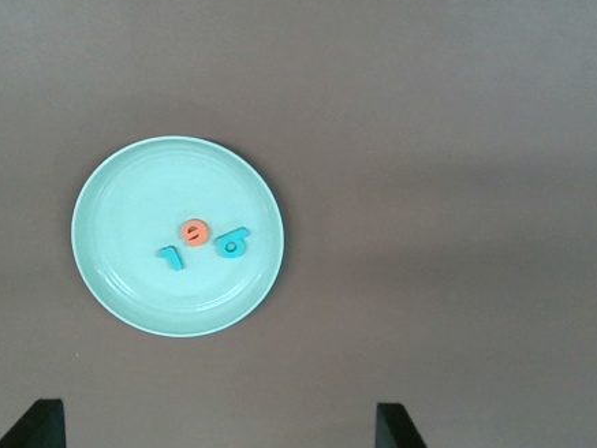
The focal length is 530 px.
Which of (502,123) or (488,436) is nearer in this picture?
(502,123)

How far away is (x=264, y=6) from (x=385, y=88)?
0.13 metres

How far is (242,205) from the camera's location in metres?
0.51

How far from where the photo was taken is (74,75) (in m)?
0.46

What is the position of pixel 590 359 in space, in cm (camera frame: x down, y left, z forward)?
(14.8, -31.7, 59.5)

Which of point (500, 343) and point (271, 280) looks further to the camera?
point (500, 343)

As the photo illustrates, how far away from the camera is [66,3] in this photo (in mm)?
447

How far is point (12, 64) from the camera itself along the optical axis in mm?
457

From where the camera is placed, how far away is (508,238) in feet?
1.79

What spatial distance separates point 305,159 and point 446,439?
362 mm

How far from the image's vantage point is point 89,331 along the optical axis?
1.764ft

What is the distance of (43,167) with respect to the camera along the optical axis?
485 millimetres

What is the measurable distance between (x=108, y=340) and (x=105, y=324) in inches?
0.75

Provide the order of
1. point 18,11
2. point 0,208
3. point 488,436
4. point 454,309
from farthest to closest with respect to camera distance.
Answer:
point 488,436
point 454,309
point 0,208
point 18,11

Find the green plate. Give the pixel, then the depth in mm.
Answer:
(114,253), 507 mm

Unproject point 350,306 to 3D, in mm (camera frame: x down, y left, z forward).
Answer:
(86, -53, 554)

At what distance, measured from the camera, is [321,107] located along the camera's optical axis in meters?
0.49

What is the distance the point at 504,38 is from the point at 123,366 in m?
0.50
